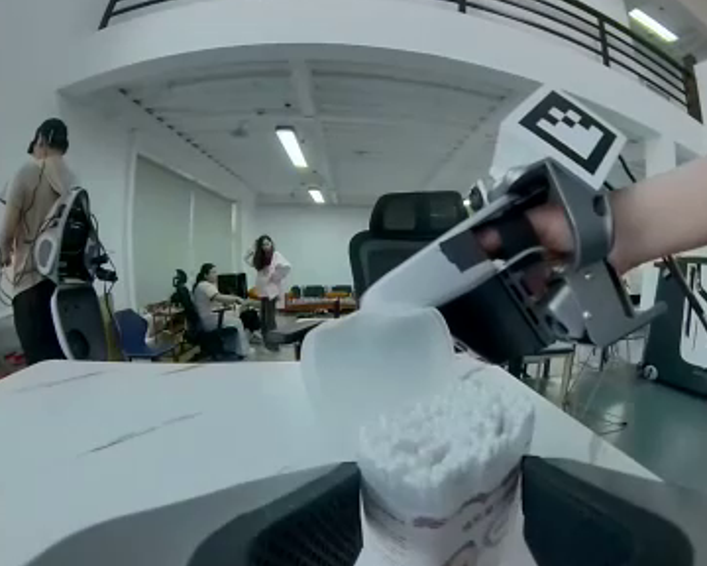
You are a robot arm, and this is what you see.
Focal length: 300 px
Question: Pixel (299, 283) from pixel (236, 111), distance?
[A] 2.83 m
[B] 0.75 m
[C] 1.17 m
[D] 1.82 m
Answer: [A]

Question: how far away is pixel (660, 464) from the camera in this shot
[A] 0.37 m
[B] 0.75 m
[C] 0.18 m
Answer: [B]

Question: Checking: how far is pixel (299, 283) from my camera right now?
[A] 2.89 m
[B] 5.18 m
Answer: [B]

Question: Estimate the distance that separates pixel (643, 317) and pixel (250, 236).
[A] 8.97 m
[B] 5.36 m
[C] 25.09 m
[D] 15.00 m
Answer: [B]

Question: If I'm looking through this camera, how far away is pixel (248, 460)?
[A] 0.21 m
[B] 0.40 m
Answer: [A]

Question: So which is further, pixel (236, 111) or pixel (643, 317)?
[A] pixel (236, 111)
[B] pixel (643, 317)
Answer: [A]

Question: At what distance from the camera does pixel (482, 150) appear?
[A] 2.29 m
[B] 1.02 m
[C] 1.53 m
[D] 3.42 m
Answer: [D]

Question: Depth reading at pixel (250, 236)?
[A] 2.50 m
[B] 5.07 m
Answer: [B]

